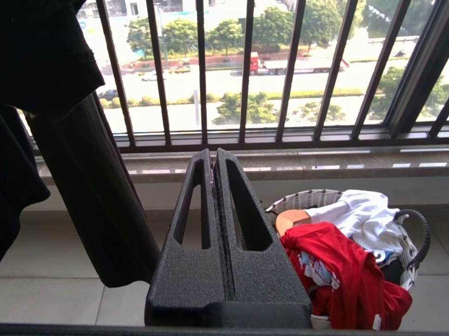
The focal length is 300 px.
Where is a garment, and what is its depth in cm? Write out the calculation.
Position in the image: (365, 302)
Opposite edges: (315, 314), (364, 251)
Size in the image = √((364 - 315)² + (314 - 251)²) = 80 px
Real size ≈ 16.9 cm
Distance from the camera = focal length · real size / size in the image = 300 · 16.9 / 80 = 63.4 cm
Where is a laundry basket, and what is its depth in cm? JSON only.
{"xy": [310, 199], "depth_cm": 86.2}
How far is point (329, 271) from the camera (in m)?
0.595
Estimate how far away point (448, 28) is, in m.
0.789
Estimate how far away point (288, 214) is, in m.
0.801
